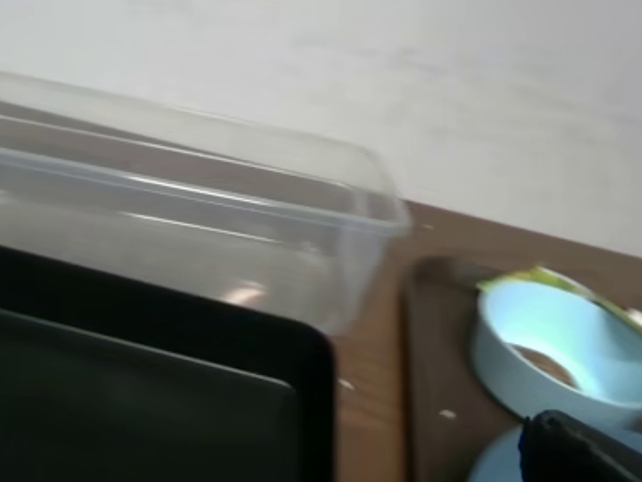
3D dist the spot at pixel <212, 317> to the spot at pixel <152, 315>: 3.7 centimetres
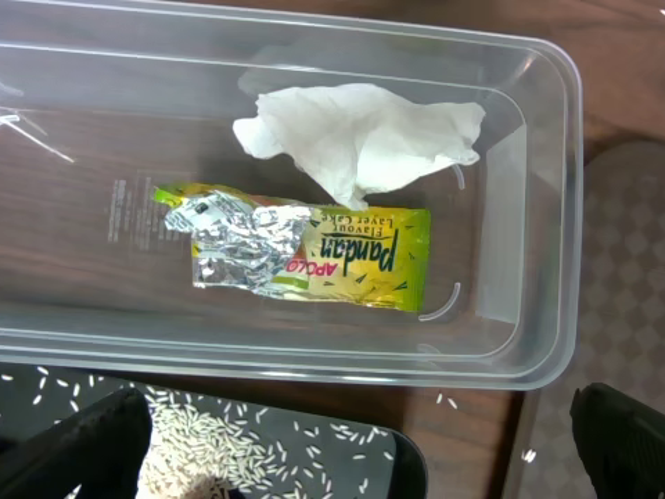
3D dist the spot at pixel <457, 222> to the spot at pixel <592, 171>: 8.7 centimetres
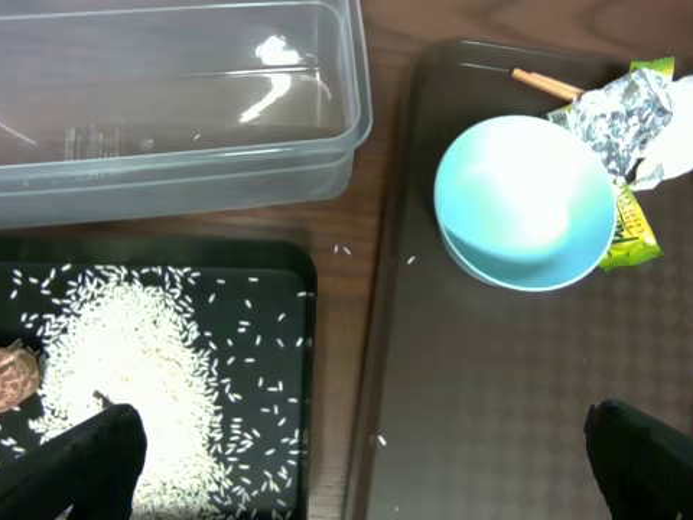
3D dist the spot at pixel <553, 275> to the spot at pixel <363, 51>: 18.5 centimetres
